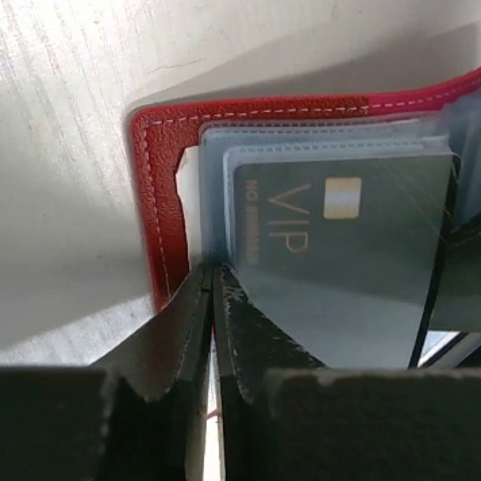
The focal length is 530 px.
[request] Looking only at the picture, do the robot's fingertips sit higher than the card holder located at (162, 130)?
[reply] Nope.
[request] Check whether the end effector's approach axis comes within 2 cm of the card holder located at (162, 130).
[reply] nope
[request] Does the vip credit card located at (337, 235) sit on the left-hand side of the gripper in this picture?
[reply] nope
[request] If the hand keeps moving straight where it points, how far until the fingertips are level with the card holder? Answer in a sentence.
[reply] Depth-wise, along the approach, the card holder lies in front of the fingers by 1.3 cm.
